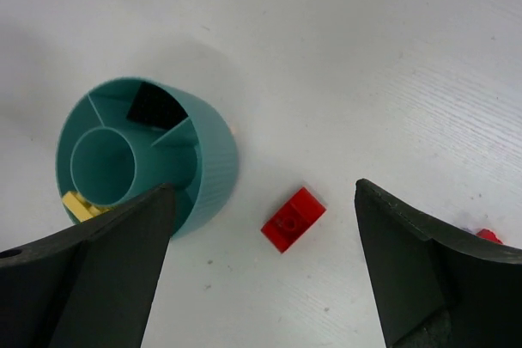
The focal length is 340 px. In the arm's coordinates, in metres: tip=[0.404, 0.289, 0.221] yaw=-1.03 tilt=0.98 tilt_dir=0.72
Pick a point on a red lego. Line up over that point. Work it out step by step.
Red lego: pixel (300, 212)
Going straight down, the gripper lands at: (322, 179)
Gap right in the picture ≈ -0.018 m
Gap up in the picture ≈ -0.030 m
Picture right, in the arm's axes = (cos(yaw), sin(yaw)) = (cos(-1.03), sin(-1.03)) = (0.515, -0.857)
Picture up, in the arm's axes = (-sin(yaw), cos(yaw)) = (0.857, 0.515)
Move = gap right × picture right + gap up × picture up = -0.018 × (0.515, -0.857) + (-0.030) × (0.857, 0.515) = (-0.035, 0.000) m
Target = tip + move = (0.404, 0.289) + (-0.035, 0.000) = (0.369, 0.289) m
Length of the move = √((-0.035)² + 0.000²) = 0.035 m
Already lined up (within 0.02 m)? 0.035 ≥ 0.02, so no
